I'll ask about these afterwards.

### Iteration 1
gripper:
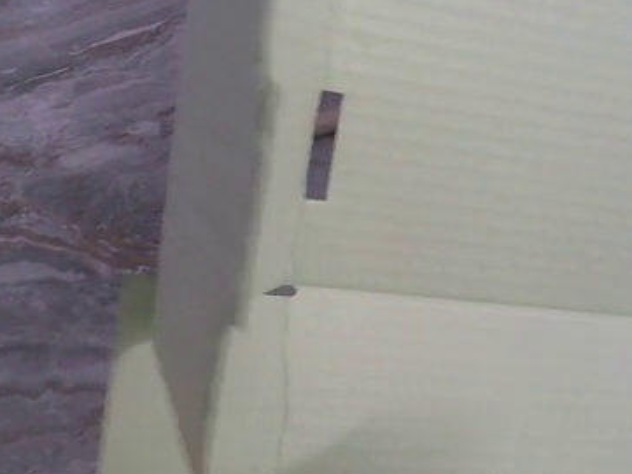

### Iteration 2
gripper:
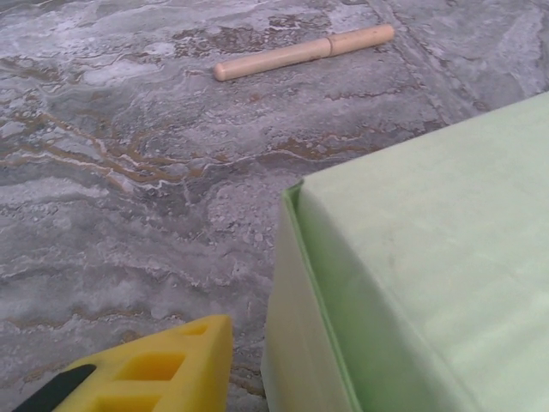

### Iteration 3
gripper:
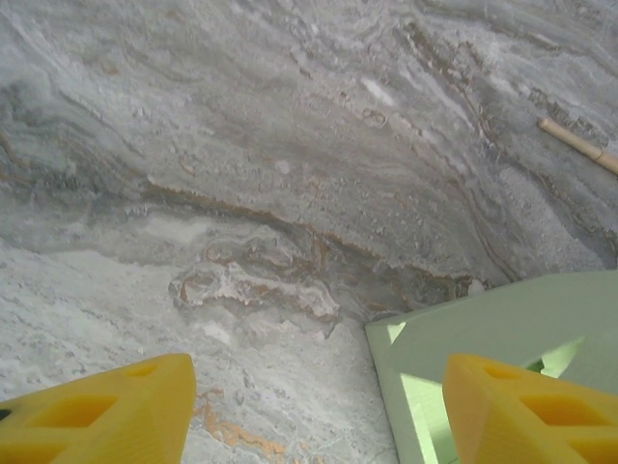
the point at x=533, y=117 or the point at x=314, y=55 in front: The point at x=314, y=55
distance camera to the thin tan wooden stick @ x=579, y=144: 0.389 metres
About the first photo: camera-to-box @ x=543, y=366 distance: 0.152 metres
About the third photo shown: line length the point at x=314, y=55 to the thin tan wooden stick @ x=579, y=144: 0.295 metres
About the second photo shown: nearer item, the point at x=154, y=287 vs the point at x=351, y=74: The point at x=154, y=287
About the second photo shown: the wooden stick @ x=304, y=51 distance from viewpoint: 0.214 metres
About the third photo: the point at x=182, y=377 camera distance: 0.086 metres
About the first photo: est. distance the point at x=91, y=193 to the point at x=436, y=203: 0.211 metres
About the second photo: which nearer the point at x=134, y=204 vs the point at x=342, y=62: The point at x=134, y=204
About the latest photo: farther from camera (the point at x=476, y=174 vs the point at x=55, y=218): The point at x=476, y=174
